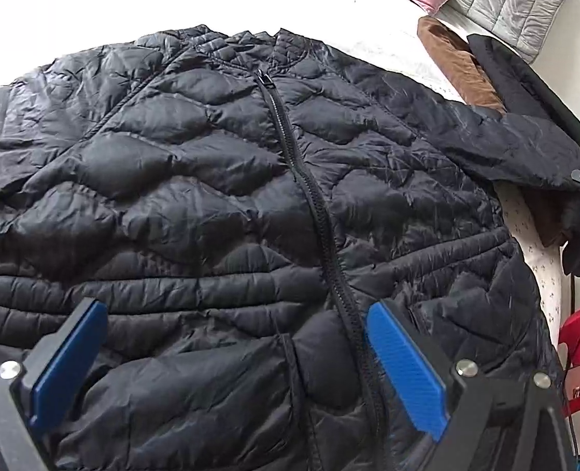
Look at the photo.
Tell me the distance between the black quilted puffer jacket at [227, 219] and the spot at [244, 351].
3.7 inches.
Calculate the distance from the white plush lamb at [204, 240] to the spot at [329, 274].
Not found.
